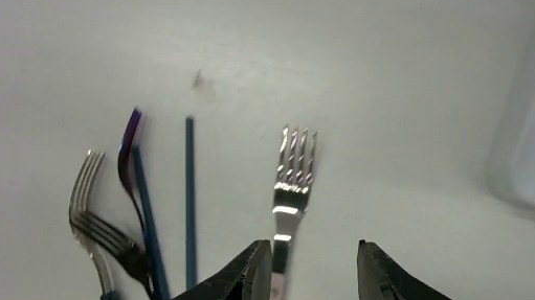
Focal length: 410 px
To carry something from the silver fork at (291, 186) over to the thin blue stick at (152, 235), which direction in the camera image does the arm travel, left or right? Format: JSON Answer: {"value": "left"}
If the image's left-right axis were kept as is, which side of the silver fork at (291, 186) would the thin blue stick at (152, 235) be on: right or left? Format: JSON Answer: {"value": "left"}
